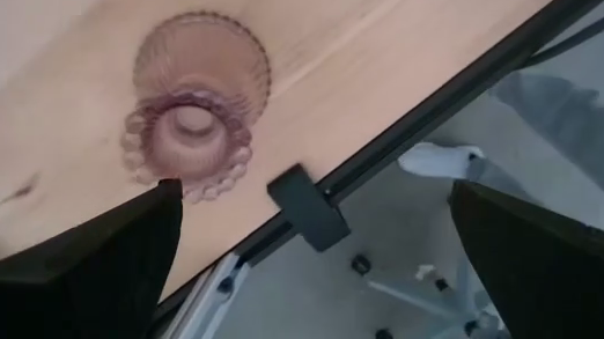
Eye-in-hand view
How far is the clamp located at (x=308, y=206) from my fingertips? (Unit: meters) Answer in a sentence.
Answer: The distance separating the clamp located at (x=308, y=206) from the fingertips is 0.118 m.
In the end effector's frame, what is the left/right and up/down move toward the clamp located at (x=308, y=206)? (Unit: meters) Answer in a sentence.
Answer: The in-plane displacement from the gripper axis to the clamp located at (x=308, y=206) amounts to 0.002 m to the right and 0.062 m down.
